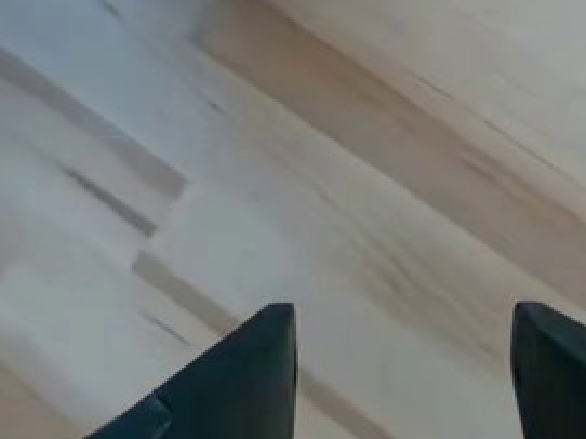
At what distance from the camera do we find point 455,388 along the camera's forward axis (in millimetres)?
257

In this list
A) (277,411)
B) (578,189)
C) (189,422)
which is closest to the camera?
(189,422)

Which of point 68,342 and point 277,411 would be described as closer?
point 277,411

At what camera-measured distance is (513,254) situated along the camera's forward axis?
0.256m

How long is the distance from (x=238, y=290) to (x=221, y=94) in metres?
0.077

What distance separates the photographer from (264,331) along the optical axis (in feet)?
0.304

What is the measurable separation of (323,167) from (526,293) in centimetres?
9.0

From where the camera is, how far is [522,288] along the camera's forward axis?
0.255 meters

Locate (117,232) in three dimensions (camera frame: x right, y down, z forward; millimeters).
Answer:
(-68, 5, 279)

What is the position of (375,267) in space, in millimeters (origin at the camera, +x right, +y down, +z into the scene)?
(32, 18, 263)

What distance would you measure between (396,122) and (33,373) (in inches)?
6.76

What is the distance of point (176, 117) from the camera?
278 millimetres

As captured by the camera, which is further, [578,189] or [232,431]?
[578,189]

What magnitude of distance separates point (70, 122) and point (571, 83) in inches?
7.70

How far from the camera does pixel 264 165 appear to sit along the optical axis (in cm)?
27.2

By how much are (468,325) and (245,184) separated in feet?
0.328

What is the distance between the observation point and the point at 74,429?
278 millimetres

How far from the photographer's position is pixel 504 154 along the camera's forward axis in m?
0.258

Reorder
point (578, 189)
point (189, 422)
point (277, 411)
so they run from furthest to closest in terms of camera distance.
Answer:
point (578, 189) > point (277, 411) > point (189, 422)

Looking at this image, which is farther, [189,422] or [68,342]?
[68,342]

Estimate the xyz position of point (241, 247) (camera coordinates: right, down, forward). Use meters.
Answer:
(-0.019, 0.011, 0.271)

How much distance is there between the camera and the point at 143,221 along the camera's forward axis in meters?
0.278

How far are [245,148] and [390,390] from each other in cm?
10.8
